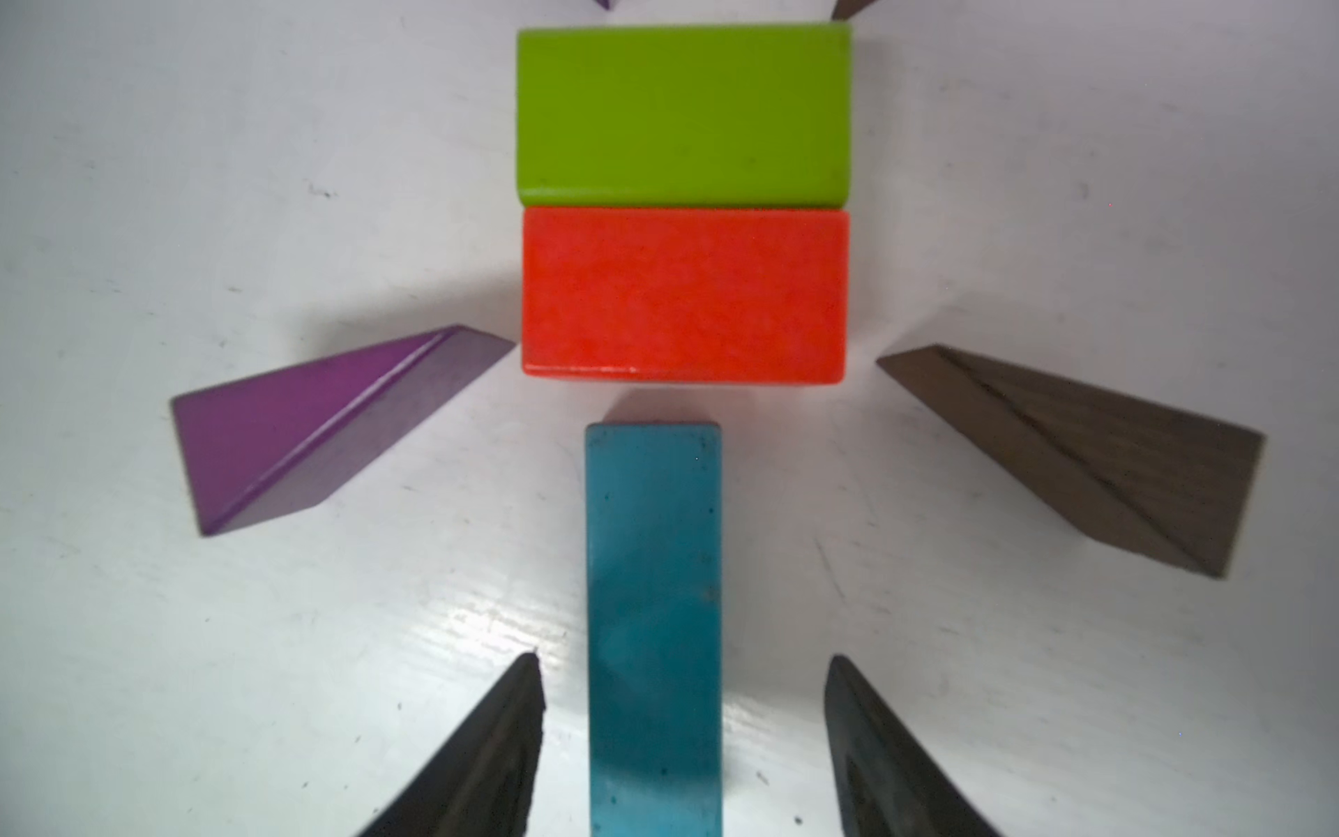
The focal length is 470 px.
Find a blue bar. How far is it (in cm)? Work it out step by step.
Location: (654, 582)
Opposite edges: (588, 630), (721, 630)
Size in the image = 721 - 588 = 133 px
Real size: about 2.9 cm
Distance from the camera = focal length * real size / size in the image = 470 * 2.9 / 133 = 10.2 cm
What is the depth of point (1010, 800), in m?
0.116
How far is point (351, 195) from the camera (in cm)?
11.5
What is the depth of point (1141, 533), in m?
0.092
